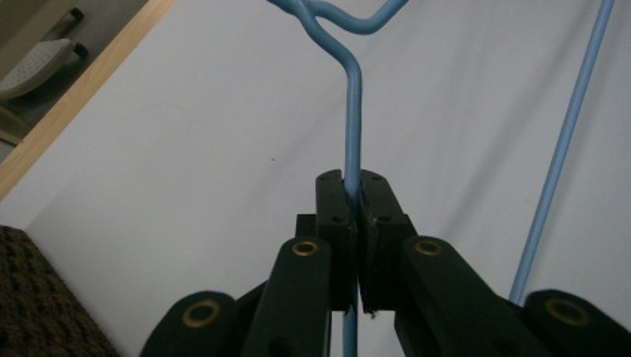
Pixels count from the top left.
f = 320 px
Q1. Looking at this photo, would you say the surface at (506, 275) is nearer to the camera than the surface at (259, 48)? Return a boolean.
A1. true

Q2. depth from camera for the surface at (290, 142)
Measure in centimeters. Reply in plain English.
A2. The scene depth at the surface at (290, 142) is 26 centimeters.

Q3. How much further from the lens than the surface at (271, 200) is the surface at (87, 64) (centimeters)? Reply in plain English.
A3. The depth offset of the surface at (87, 64) relative to the surface at (271, 200) is 124 centimeters.

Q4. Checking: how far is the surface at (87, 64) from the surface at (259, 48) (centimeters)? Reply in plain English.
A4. The segment joining the surface at (87, 64) and the surface at (259, 48) has a length of 159 centimeters.

